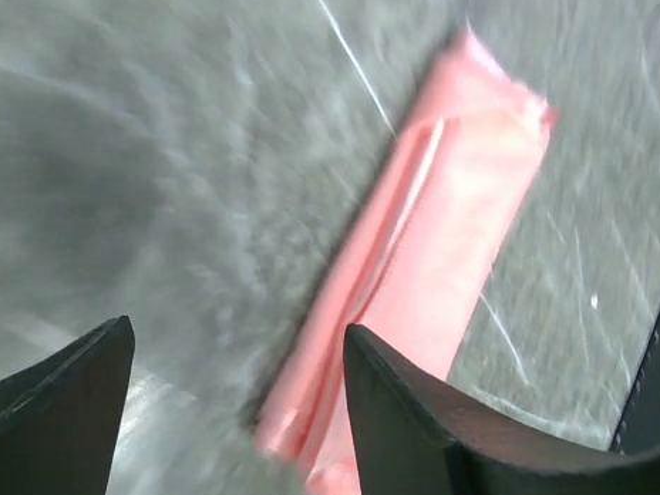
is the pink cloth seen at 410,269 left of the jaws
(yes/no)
No
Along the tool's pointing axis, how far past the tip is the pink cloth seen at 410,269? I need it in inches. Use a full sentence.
Moving straight along its axis, the tool tip reaches the level of the pink cloth seen at 410,269 after 3.8 in.
